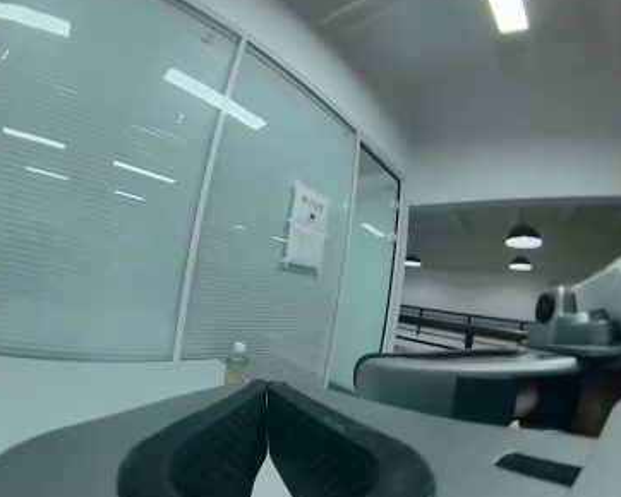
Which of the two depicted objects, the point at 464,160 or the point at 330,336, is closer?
the point at 330,336

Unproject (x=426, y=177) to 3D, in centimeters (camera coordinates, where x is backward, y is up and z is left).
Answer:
(-260.7, 72.8, -120.3)

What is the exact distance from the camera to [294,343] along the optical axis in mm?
1469

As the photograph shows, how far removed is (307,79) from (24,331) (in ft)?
6.273

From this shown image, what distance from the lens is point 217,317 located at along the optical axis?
108.3cm

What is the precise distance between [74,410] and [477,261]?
232.18 inches

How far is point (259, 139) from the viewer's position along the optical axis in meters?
1.262

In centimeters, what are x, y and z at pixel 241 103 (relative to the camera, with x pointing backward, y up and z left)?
(-116.8, 73.1, 32.3)

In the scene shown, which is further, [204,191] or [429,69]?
[429,69]

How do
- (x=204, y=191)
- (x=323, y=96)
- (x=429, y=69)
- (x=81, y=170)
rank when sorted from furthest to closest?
(x=429, y=69) > (x=323, y=96) > (x=204, y=191) > (x=81, y=170)

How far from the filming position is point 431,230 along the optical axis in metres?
5.542

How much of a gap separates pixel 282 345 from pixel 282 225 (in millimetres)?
674

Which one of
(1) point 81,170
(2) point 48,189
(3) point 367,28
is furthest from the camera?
(3) point 367,28

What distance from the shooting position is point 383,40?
2.000 meters

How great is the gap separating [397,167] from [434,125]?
2.504 ft

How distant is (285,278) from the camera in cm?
140.5

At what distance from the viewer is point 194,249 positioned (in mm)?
987

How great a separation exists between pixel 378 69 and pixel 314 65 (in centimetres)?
104.4

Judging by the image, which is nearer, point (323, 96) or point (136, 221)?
point (136, 221)

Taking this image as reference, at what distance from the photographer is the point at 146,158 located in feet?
2.739

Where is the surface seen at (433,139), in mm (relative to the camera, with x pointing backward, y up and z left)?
(-2624, 1151, -1331)

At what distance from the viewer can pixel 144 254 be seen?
84.0 centimetres

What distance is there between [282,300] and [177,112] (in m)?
1.059
